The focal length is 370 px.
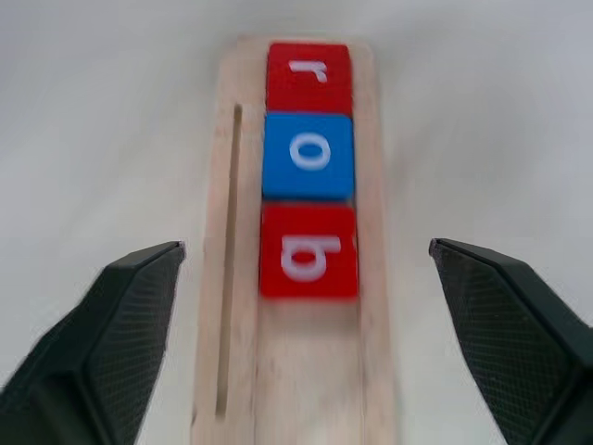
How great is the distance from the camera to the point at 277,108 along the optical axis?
0.455 ft

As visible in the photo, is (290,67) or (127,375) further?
(290,67)

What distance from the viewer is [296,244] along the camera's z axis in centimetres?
12.1

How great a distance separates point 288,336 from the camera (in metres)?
0.123

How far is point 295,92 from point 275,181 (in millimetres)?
38

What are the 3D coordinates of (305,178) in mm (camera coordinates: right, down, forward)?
(5, -15, 129)

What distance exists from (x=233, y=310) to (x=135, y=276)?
0.177 ft

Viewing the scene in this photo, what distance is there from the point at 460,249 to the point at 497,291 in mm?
19

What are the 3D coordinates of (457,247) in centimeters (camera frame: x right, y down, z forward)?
(4.2, 0.7, 9.1)

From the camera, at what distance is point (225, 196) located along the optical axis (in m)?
0.131

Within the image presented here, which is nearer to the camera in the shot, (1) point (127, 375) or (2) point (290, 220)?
(1) point (127, 375)

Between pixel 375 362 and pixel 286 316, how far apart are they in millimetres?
33

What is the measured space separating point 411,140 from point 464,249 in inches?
3.31

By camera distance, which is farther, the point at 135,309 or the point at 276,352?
the point at 276,352

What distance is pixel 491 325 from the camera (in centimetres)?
7.4

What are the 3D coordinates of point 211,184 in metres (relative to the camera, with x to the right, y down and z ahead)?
(-0.029, -0.014, 0.134)

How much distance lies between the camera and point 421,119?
161 millimetres

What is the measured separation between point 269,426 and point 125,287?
76 mm

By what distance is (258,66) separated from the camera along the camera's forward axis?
0.486ft

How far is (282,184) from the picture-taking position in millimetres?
128

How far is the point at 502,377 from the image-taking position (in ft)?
0.234
